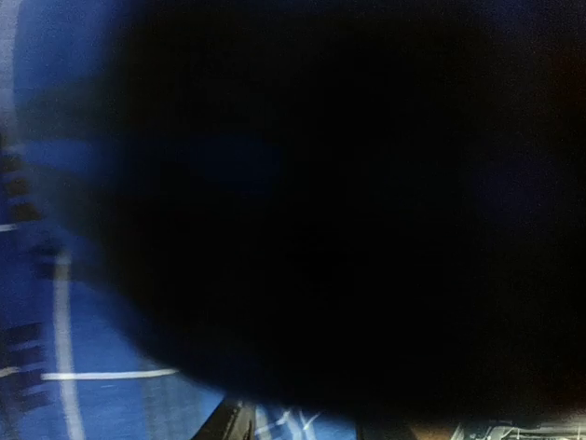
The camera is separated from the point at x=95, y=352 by 116 mm.
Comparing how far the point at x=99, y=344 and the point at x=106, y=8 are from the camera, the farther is the point at x=106, y=8.
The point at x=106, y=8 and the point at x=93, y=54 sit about 40 mm from each other.
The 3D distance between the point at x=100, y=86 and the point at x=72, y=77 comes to 18 mm.
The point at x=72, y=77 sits 130 mm from the camera.
